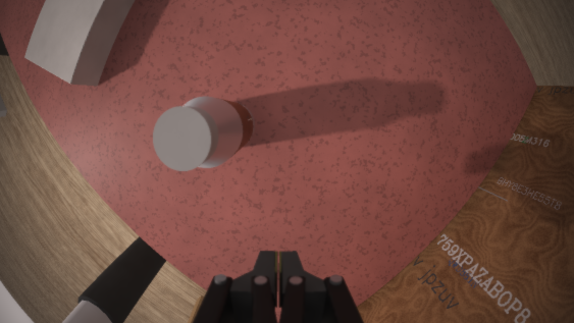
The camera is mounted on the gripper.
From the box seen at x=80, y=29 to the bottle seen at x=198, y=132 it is 20.8 centimeters.
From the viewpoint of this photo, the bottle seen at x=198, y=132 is 10.0 centimeters away.
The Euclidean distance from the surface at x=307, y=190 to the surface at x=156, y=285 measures 145.9 centimeters.
